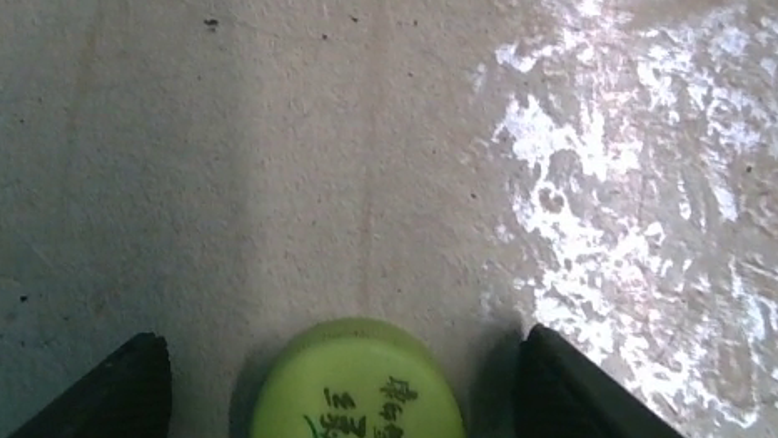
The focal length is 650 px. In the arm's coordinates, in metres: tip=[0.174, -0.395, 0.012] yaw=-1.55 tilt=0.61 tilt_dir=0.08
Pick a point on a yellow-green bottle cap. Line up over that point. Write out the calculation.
Yellow-green bottle cap: pixel (358, 425)
Spot straight below the gripper: (341, 367)
Offset right in the picture ≈ 0.003 m
Offset up in the picture ≈ -0.007 m
Picture right, in the arm's axes = (cos(yaw), sin(yaw)) = (cos(-1.55), sin(-1.55)) = (0.021, -1.000)
Picture up, in the arm's axes = (-sin(yaw), cos(yaw)) = (1.000, 0.021)
Move = offset right · picture right + offset up · picture up = 0.003 · (0.021, -1.000) + (-0.007) · (1.000, 0.021) = (-0.007, -0.003) m
Goal = tip + move = (0.174, -0.395) + (-0.007, -0.003) = (0.167, -0.398) m
Distance to move = √((-0.007)² + (-0.003)²) = 0.008 m
Lined up to begin with (within 0.02 m)? 0.008 < 0.02, so yes
